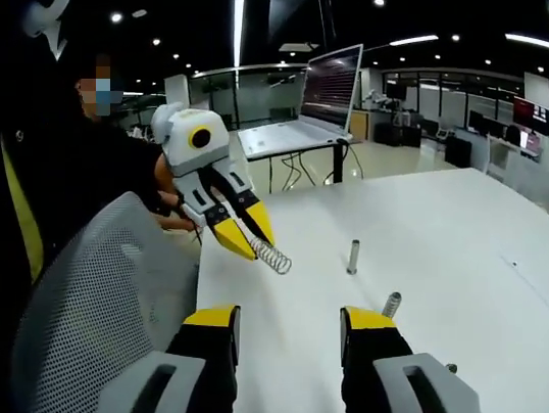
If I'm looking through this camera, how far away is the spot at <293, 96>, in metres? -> approx. 5.366 m
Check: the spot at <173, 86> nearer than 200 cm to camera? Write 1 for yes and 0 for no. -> 0
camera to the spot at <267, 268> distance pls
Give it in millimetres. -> approx. 337 mm
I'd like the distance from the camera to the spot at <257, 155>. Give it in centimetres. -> approx. 46.2 cm
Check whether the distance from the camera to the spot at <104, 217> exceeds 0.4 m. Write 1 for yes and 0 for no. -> 0
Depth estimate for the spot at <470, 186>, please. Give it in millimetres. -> approx. 547 mm
